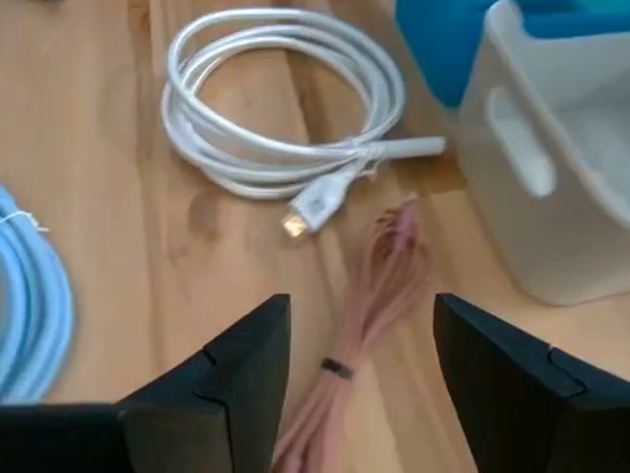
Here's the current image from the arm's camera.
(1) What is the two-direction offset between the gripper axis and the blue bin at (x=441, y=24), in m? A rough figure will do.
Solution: right 0.06, up 0.09
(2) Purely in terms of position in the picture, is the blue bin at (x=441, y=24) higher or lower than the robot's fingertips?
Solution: higher
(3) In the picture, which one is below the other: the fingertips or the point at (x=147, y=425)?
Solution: the point at (x=147, y=425)
